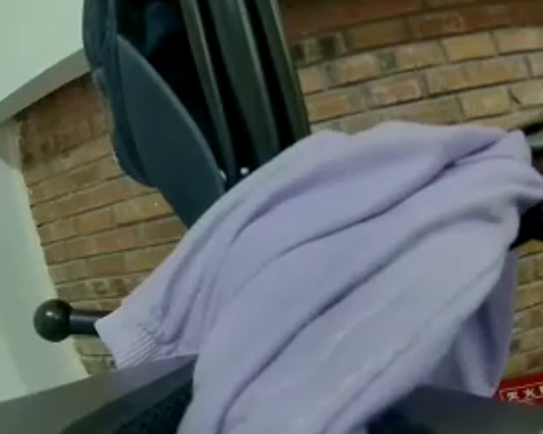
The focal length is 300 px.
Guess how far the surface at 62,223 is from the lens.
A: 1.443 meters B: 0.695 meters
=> B
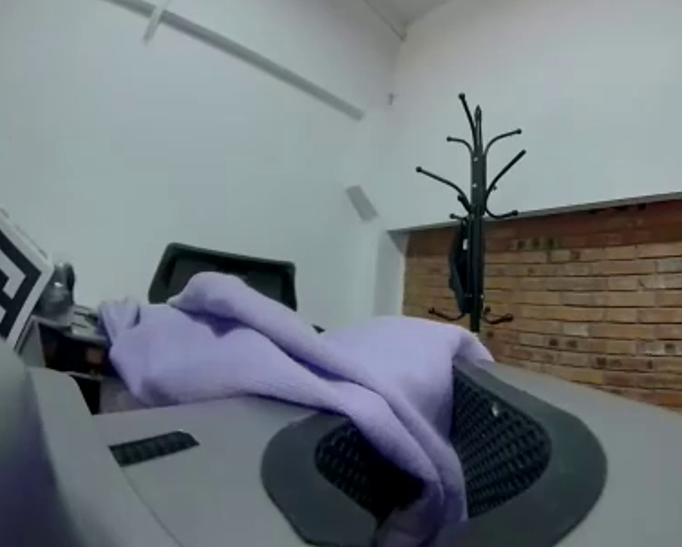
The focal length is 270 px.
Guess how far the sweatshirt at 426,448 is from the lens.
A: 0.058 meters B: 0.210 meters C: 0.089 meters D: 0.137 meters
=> C
